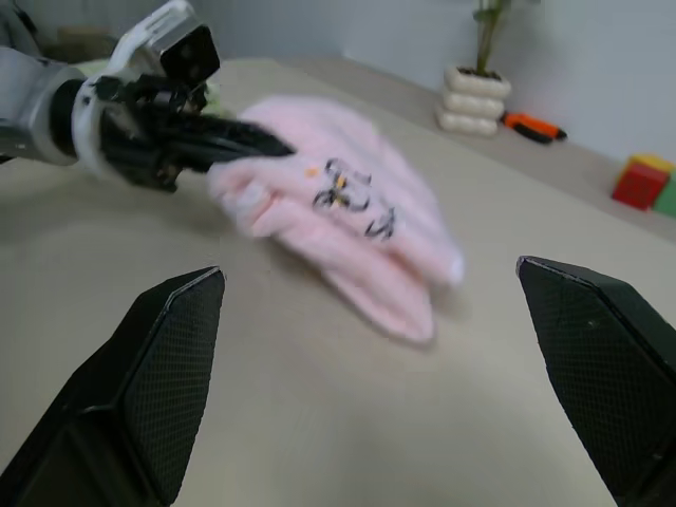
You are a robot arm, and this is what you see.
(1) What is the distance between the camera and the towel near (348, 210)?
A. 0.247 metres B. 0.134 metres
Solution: A
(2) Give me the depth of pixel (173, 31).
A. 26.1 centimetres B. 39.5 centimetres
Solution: A
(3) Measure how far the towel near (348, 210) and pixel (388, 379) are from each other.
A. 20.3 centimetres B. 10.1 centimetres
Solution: B
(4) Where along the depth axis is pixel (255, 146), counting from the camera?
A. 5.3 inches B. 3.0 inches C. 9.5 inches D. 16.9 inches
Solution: C
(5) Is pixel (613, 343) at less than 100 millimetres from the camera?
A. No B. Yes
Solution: B
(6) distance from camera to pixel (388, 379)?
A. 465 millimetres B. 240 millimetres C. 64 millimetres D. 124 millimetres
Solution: B
